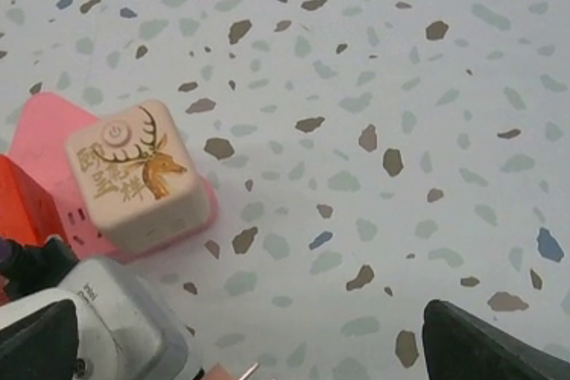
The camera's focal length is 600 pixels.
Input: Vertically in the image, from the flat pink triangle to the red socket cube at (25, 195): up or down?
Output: Down
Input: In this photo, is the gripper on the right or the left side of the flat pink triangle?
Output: Right
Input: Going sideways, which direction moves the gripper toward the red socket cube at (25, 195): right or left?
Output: Left
